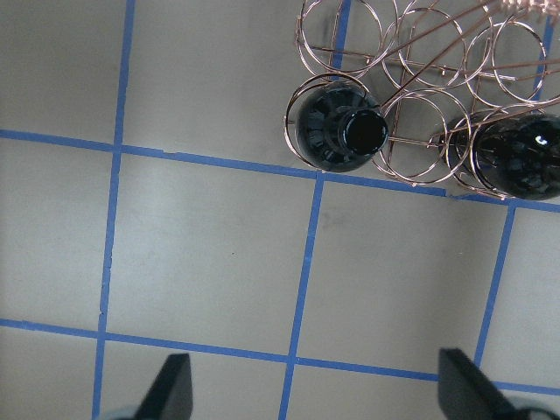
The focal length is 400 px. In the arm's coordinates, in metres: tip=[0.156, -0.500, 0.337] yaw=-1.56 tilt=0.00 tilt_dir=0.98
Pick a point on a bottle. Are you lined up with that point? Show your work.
Bottle: pixel (341, 127)
Where the gripper would land: (293, 232)
Error right in the picture ≈ 0.024 m
Error up in the picture ≈ 0.099 m
Picture right, in the arm's axes = (cos(yaw), sin(yaw)) = (cos(-1.56), sin(-1.56)) = (0.011, -1.000)
Picture up, in the arm's axes = (-sin(yaw), cos(yaw)) = (1.000, 0.011)
Move = error right × picture right + error up × picture up = 0.024 × (0.011, -1.000) + 0.099 × (1.000, 0.011) = (0.099, -0.023) m
Goal = tip + move = (0.156, -0.500) + (0.099, -0.023) = (0.255, -0.523) m
Distance to move = √(0.099² + (-0.023)²) = 0.102 m
Lined up (within 0.02 m)? 0.102 ≥ 0.02, so no
